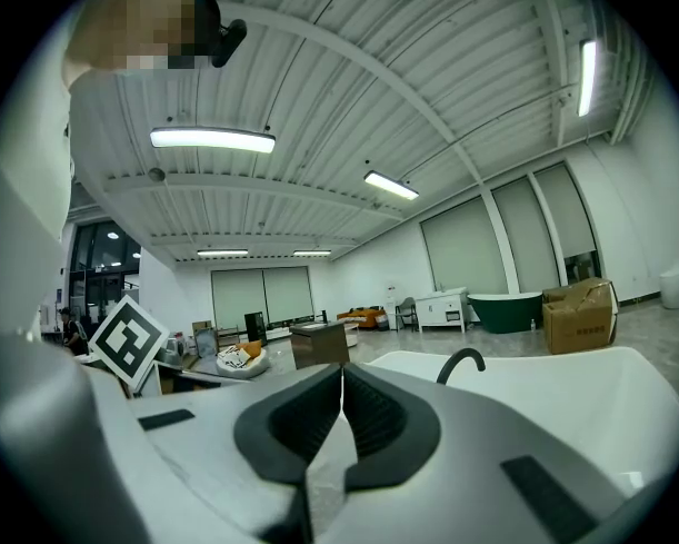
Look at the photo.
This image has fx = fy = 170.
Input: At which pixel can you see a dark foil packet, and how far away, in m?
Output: I can't find the dark foil packet in this picture.
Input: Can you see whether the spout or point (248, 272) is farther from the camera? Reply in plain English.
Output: Seen from the camera, of the spout and point (248, 272) the further one is point (248, 272).
